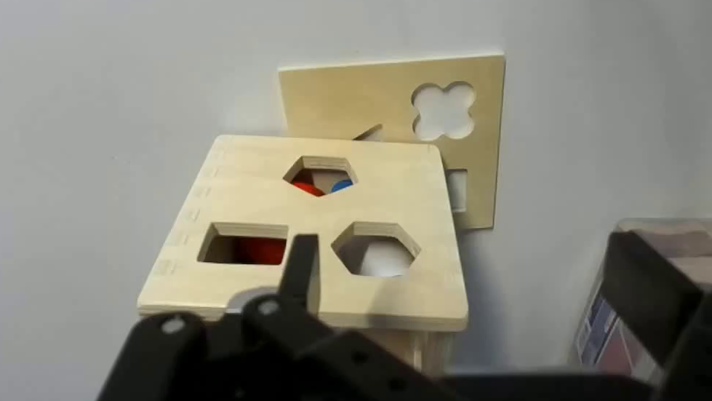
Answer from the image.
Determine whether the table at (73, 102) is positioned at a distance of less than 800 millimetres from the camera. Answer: Yes
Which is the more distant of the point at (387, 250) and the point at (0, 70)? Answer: The point at (0, 70)
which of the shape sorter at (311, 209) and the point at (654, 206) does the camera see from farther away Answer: The point at (654, 206)
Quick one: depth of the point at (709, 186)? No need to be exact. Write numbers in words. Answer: Three hundred fifty-six millimetres
